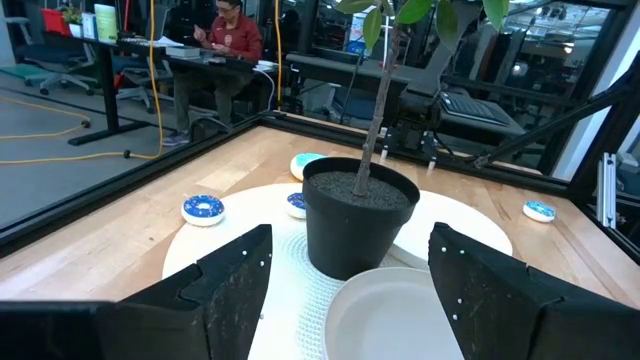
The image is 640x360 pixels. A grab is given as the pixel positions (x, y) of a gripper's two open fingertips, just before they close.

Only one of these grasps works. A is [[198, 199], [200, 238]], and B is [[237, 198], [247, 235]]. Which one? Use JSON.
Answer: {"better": "A", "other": "misses"}

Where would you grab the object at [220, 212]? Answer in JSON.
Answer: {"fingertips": [[172, 217], [232, 216]]}

